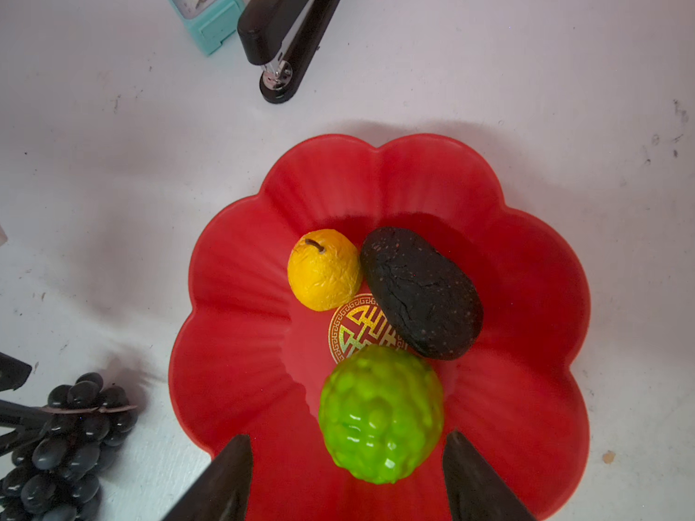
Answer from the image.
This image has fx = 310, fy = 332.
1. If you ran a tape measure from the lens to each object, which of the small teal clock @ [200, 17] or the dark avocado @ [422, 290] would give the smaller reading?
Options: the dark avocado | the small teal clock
the dark avocado
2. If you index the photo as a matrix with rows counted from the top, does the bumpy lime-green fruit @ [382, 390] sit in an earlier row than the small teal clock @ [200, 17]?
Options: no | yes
no
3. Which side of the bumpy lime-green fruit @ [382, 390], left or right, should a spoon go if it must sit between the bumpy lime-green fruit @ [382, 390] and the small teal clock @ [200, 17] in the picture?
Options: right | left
left
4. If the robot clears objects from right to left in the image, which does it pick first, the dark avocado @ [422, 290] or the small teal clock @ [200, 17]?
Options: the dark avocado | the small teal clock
the dark avocado
